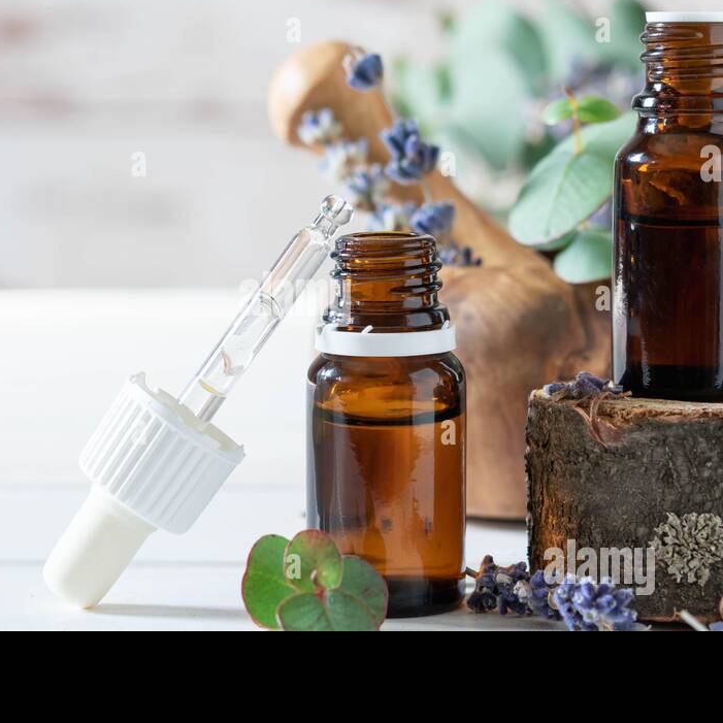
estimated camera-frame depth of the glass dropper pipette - 346 millimetres
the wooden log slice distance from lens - 311 millimetres
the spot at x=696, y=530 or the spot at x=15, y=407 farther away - the spot at x=15, y=407
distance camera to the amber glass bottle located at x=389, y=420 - 322 millimetres
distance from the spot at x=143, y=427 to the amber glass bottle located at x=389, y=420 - 37 millimetres
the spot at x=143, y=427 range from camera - 324 millimetres
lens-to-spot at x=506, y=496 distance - 380 millimetres
